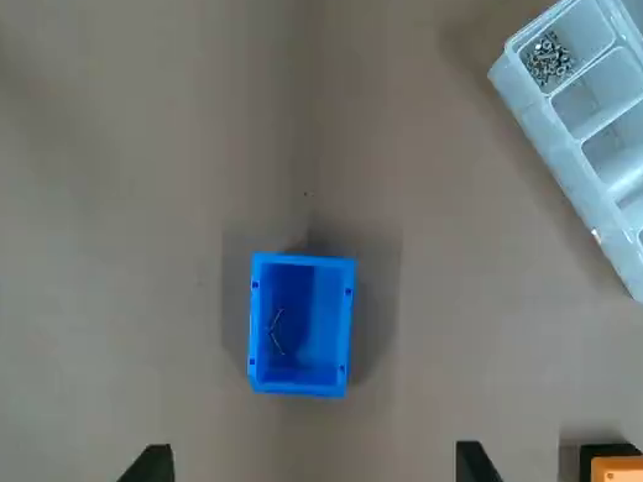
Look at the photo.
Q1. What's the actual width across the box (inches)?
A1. Approx. 4.5 inches

